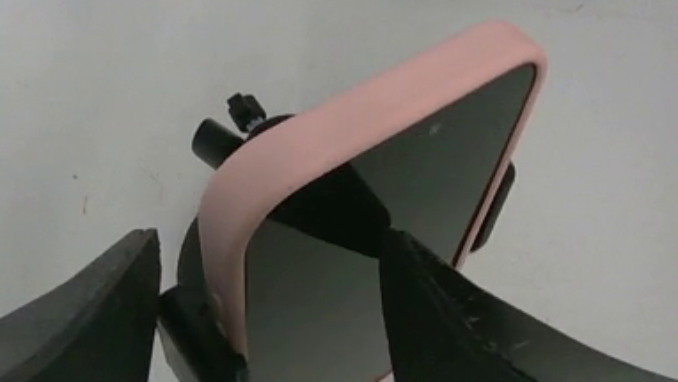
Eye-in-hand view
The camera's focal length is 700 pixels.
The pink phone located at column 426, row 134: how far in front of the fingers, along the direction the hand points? 1 centimetre
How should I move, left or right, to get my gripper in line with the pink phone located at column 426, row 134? Right
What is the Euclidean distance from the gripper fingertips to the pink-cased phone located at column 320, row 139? 4 centimetres
